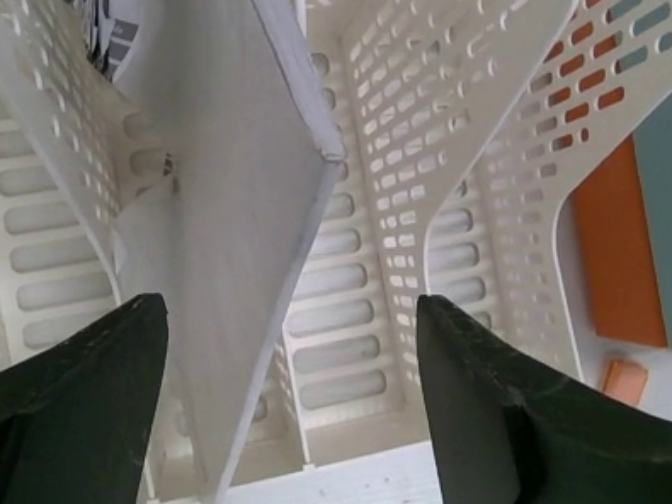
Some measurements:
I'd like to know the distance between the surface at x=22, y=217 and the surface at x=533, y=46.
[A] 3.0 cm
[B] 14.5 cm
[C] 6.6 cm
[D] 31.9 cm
D
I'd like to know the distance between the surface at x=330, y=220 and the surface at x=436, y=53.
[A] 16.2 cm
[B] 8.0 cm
A
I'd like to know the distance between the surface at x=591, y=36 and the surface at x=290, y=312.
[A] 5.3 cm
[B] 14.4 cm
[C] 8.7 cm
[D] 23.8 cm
D
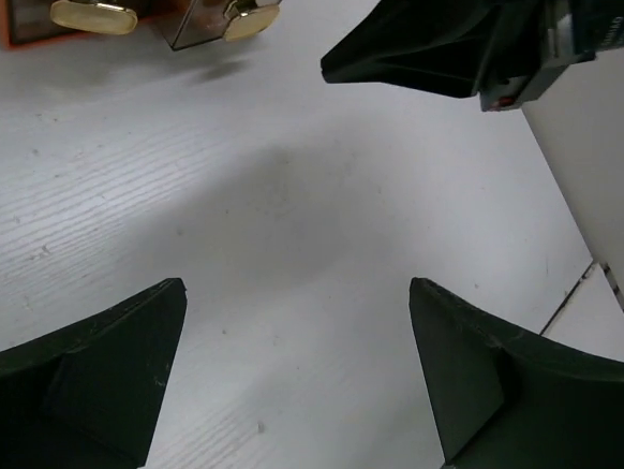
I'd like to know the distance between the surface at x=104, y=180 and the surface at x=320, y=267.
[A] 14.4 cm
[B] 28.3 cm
A
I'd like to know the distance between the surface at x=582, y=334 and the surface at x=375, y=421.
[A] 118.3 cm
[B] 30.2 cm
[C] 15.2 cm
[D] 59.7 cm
B
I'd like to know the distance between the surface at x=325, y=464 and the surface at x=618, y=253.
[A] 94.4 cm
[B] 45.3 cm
B
